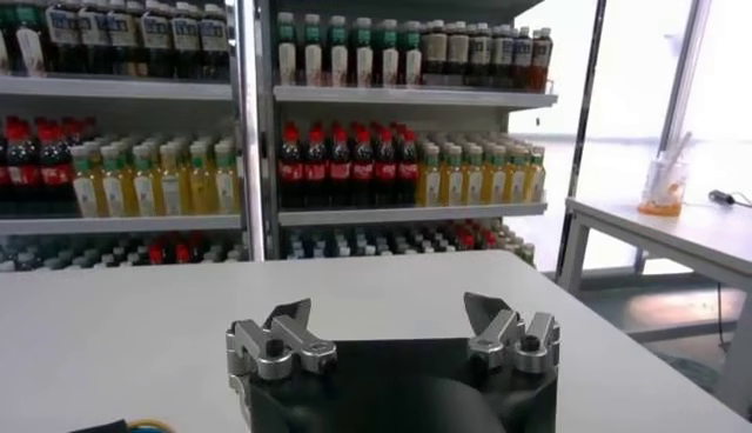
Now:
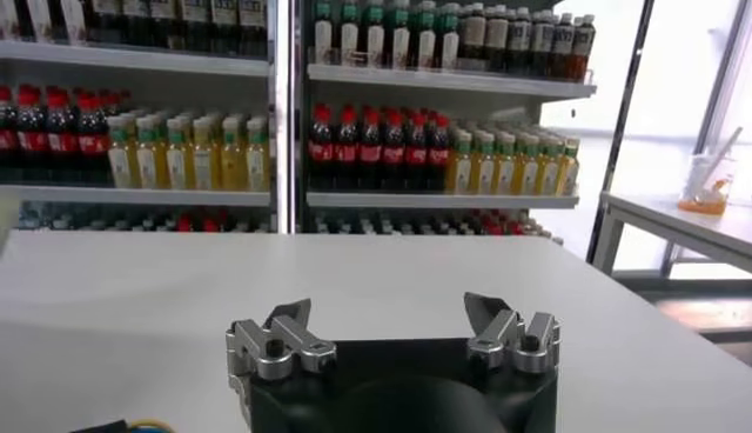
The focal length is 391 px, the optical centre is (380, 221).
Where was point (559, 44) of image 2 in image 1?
[519, 56]
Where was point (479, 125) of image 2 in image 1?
[447, 137]
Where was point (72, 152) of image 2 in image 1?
[34, 184]
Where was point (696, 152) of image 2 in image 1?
[660, 150]
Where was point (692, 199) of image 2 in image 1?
[651, 202]
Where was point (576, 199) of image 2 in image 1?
[544, 205]
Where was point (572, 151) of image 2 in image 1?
[538, 159]
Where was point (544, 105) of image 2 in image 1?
[510, 114]
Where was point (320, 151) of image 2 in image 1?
[289, 171]
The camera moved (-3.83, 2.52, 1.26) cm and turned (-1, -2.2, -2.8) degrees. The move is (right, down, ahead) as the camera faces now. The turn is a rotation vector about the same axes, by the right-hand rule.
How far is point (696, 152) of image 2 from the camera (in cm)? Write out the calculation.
In image 1: (660, 150)
Lens distortion: small
Corrected for the turn = (660, 150) rotated by (1, 2.2, 2.8) degrees = (688, 155)
Disparity in x = 688 - 696 = -8 px, too small to triangulate
Depth by eye ≈ 200.5 cm
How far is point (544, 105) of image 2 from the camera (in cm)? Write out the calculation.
In image 1: (510, 114)
Lens distortion: small
Corrected for the turn = (510, 114) rotated by (1, 2.2, 2.8) degrees = (533, 112)
Disparity in x = 533 - 544 = -11 px
Pixels from centre = 533 - 380 = 153 px
Depth = (focal length × move right - pixels from centre × move ahead) / disparity = (391 × (-3.83) - 153 × 1.26) / (-11) = (-1497.53 - 192.78) / (-11) = -1690.31 / (-11) = 153.7 cm
